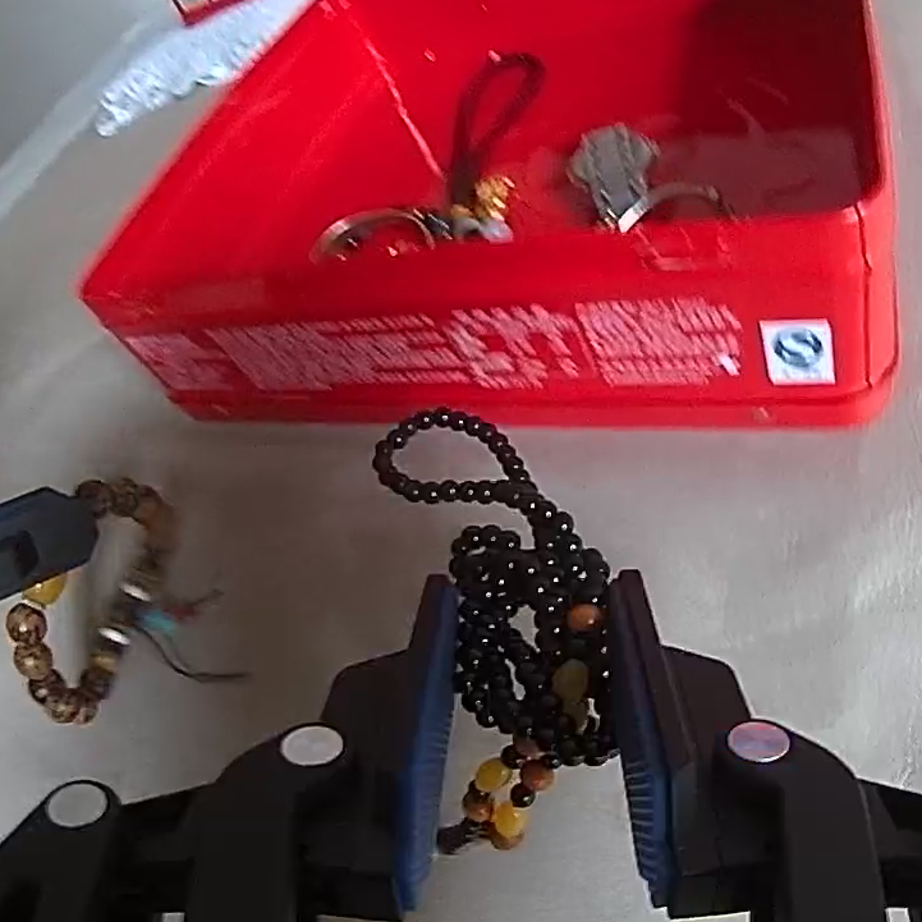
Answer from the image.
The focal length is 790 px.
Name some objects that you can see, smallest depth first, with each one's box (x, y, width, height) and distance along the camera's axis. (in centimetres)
1. silver metal pendant: [569, 124, 90, 104], 25.9 cm
2. metal bangle: [312, 207, 128, 53], 30.0 cm

